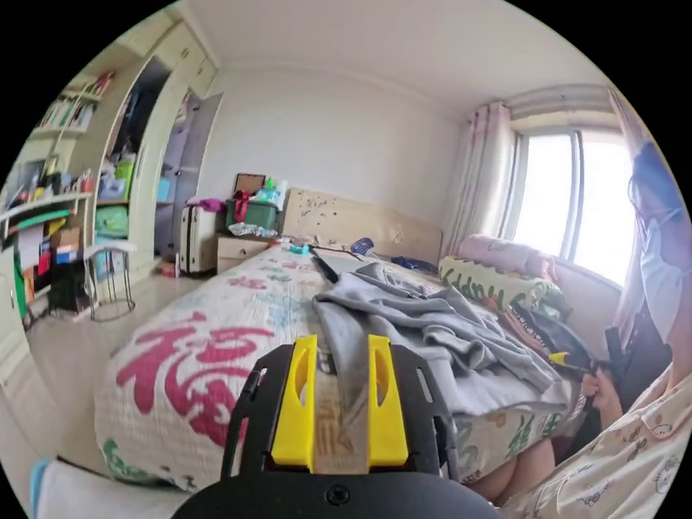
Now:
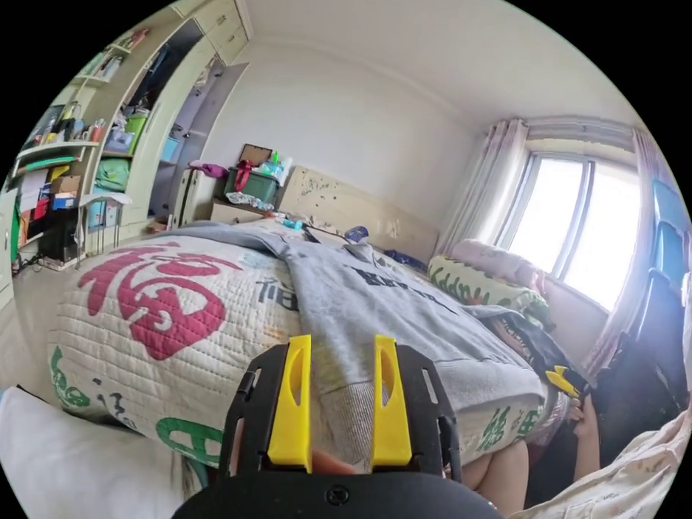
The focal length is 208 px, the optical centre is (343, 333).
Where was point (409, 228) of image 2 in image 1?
[412, 232]
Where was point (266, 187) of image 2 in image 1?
[267, 214]
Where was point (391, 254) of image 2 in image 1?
[399, 261]
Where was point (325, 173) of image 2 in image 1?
[321, 190]
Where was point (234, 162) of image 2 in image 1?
[230, 193]
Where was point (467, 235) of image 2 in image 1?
[470, 230]
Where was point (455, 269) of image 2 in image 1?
[465, 268]
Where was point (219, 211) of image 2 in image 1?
[225, 245]
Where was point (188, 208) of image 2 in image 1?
[193, 245]
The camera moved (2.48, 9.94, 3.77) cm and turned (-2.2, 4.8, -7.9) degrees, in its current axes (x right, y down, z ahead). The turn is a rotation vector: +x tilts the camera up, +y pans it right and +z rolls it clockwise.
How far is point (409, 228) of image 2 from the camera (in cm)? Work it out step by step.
Same point in image 1: (412, 232)
Lens distortion: too large to triangulate
Depth by eye ≈ 332.5 cm
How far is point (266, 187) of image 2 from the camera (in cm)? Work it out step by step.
Same point in image 1: (267, 214)
Lens distortion: too large to triangulate
Depth by eye ≈ 231.0 cm
